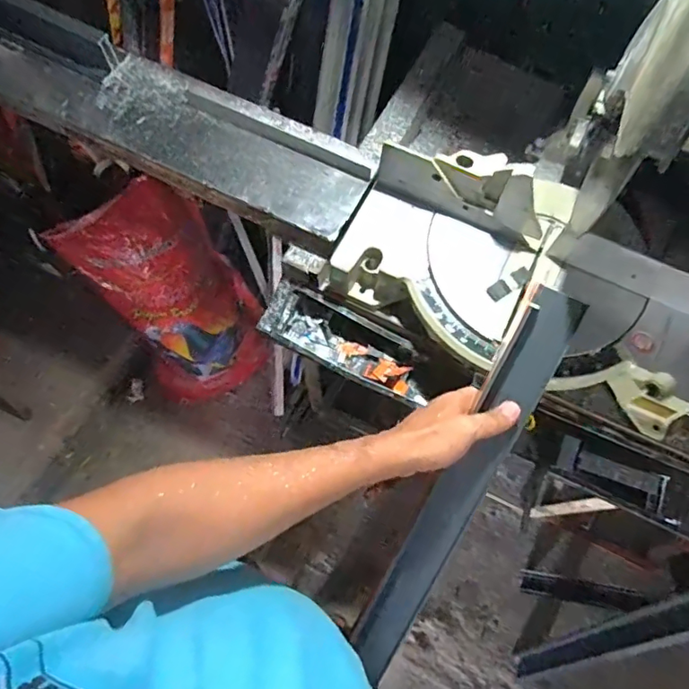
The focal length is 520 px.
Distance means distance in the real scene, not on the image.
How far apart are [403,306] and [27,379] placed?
4.033ft

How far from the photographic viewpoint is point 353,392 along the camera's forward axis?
125.3cm

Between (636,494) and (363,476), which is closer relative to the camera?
(363,476)

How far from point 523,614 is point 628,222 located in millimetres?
1082

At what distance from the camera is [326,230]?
0.671m

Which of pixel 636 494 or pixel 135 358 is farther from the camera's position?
pixel 135 358

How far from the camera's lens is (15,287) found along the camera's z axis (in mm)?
1397

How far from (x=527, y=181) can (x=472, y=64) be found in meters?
0.313

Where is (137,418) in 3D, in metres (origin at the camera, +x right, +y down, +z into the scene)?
(-0.606, 0.217, 1.534)

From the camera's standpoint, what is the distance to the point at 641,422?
2.133 feet

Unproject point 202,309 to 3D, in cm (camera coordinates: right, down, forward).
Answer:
(-31.6, -7.9, 116.3)

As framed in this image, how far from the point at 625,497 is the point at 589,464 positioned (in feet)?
0.213

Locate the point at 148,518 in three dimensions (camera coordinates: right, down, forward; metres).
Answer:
(-0.125, 0.112, 0.335)

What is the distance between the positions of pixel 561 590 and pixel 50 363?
1.483m

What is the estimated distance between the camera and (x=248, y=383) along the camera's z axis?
4.729ft

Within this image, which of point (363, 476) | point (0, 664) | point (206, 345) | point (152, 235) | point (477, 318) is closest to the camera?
point (0, 664)

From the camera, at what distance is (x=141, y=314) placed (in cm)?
113.2

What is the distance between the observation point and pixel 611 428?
66.1 cm

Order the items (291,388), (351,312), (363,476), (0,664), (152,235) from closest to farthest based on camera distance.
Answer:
(0,664)
(363,476)
(351,312)
(152,235)
(291,388)

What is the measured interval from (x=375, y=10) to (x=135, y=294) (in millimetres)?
698

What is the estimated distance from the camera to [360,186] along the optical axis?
69.5cm

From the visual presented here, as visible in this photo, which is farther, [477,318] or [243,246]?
[243,246]

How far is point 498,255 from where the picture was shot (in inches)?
26.18
